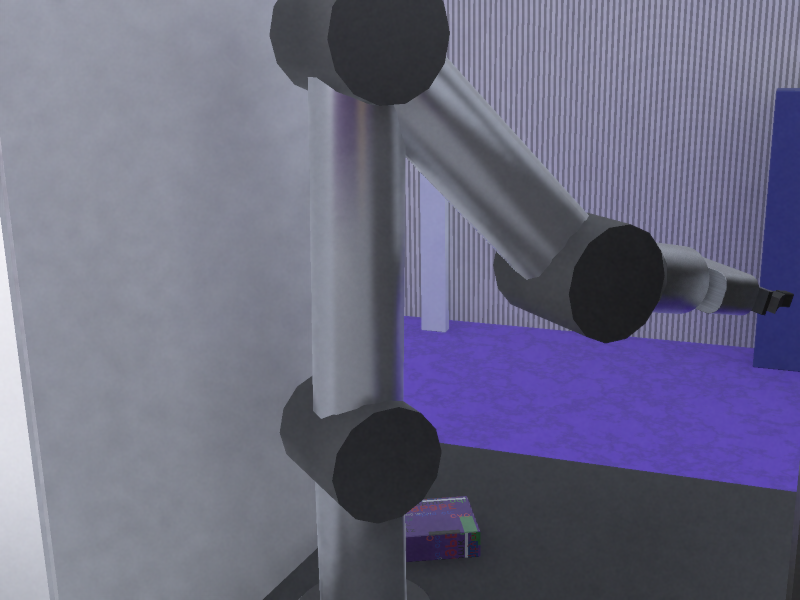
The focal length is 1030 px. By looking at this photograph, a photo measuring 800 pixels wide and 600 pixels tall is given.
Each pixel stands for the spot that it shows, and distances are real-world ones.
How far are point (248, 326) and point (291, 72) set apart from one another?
0.729ft

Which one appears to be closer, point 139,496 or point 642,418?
point 139,496

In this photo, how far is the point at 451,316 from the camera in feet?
14.66

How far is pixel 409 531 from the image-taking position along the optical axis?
97.7 centimetres

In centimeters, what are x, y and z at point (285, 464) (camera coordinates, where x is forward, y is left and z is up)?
(93.1, 10.3, -14.8)

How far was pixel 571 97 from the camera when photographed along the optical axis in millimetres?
4035

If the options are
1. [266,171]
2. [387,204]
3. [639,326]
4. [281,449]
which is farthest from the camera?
[281,449]

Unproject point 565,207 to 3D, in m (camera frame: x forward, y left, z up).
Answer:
(0.763, -0.122, 0.068)

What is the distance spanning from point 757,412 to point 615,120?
126.0 cm

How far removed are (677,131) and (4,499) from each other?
11.811 ft

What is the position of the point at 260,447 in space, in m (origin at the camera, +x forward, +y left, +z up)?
(0.889, 0.120, -0.127)

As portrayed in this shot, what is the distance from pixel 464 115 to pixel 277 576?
46.7 cm

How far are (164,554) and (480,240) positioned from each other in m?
3.61

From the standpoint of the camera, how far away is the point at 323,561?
2.655 ft

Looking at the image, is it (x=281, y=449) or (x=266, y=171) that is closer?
(x=266, y=171)

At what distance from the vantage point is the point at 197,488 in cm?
81.1

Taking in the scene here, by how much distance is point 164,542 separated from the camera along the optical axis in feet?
2.56

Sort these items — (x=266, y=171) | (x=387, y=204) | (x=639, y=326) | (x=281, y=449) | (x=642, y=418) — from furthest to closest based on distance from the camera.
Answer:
(x=642, y=418), (x=281, y=449), (x=266, y=171), (x=639, y=326), (x=387, y=204)

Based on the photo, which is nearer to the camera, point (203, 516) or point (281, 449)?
point (203, 516)

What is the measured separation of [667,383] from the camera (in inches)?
146.02

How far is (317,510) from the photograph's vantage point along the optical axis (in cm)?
80.9

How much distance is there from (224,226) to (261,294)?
8.2 cm

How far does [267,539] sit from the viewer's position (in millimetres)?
917
